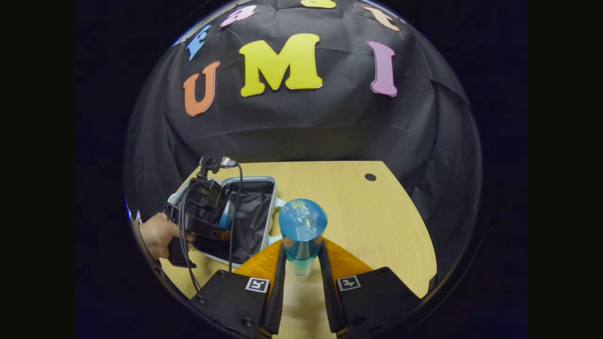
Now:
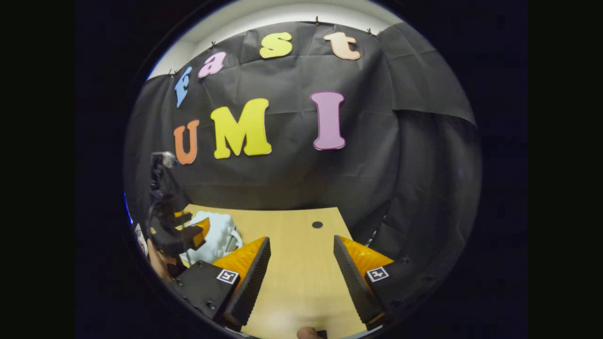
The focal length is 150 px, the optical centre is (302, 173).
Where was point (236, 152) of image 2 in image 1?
[274, 86]
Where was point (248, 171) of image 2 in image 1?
[289, 109]
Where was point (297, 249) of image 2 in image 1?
[359, 205]
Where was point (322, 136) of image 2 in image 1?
[379, 80]
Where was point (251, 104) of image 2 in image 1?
[297, 37]
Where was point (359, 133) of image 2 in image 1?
[406, 89]
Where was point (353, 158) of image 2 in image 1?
[400, 111]
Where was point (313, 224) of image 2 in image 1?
[366, 176]
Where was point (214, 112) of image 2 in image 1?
[245, 46]
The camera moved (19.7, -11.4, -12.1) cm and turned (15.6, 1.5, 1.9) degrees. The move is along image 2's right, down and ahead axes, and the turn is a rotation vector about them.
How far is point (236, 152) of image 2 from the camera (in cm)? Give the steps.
In image 1: (274, 86)
Lens distortion: too large to triangulate
Depth: about 72.1 cm
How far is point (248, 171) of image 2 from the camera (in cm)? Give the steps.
In image 1: (289, 109)
Lens distortion: too large to triangulate
Depth: about 74.7 cm
